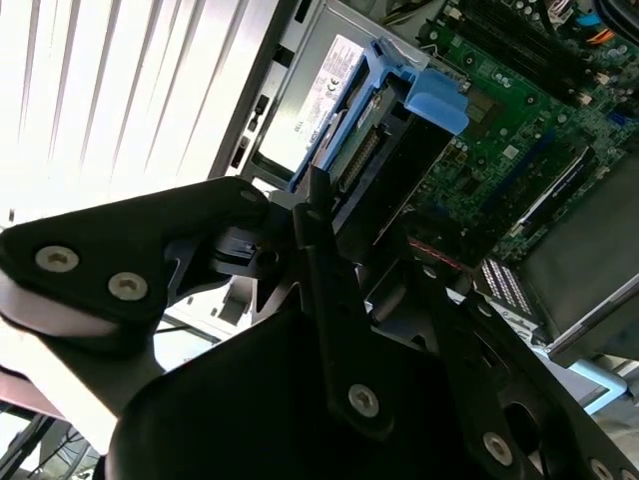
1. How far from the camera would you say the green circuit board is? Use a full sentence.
The distance between the camera and the green circuit board comes out to 41.1 cm.
